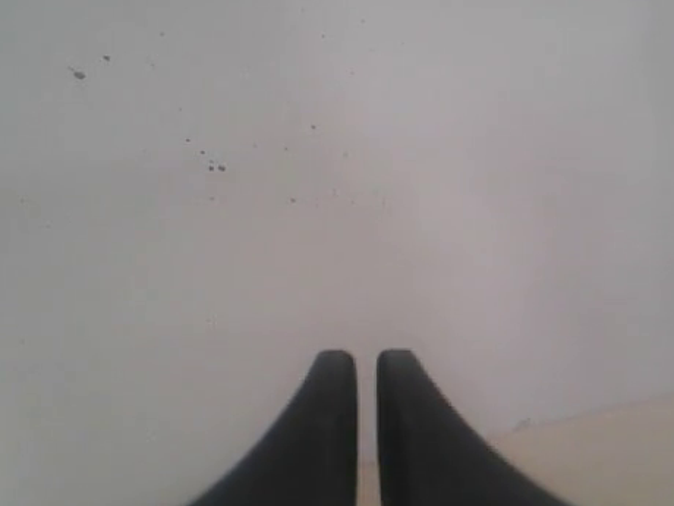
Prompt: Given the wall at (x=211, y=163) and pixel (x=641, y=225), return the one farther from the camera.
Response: pixel (x=641, y=225)

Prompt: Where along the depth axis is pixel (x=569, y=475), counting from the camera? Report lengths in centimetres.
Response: 65.4 cm

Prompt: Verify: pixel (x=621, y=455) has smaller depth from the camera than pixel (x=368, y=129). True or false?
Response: false

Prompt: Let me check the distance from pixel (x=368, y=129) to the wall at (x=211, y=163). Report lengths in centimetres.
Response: 13.1 cm

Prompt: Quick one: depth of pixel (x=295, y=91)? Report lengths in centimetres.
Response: 57.4 cm

